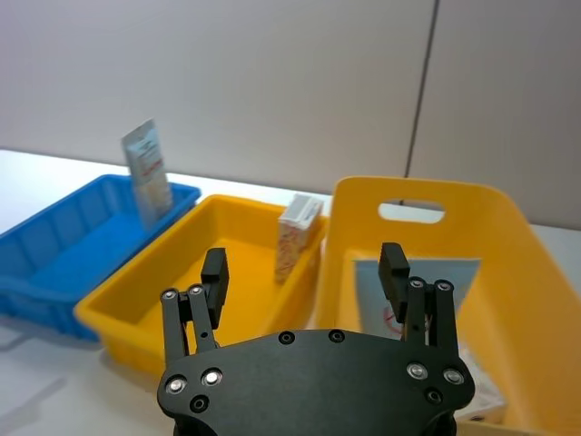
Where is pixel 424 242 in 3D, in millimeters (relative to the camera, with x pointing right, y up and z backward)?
(171, -33, -459)

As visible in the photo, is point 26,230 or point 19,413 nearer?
point 19,413

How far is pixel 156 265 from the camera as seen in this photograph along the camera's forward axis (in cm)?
39.6

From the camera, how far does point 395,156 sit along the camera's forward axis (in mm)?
533

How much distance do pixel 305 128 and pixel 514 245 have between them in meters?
0.322

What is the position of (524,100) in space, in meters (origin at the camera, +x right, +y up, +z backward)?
(0.292, 0.146, -0.445)

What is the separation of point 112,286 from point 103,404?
0.106 meters

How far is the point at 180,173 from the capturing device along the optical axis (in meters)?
0.674

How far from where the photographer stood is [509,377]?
12.87 inches

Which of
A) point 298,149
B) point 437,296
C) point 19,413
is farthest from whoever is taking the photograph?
point 298,149

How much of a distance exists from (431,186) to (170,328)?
35.4cm

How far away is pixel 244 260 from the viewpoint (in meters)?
0.472

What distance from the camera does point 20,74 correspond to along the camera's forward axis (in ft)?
2.089

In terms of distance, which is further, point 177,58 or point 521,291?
point 177,58

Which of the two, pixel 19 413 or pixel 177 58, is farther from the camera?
pixel 177 58

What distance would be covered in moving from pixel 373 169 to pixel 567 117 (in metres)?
0.253

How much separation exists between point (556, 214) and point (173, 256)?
0.548 metres

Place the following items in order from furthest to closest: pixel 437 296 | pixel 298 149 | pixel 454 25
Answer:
pixel 298 149, pixel 454 25, pixel 437 296

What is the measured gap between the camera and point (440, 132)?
0.498m

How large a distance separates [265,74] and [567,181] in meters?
0.457

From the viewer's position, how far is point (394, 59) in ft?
1.502

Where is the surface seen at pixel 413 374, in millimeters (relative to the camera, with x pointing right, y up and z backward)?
(36, -46, -104)

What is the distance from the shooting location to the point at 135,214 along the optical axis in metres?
0.549
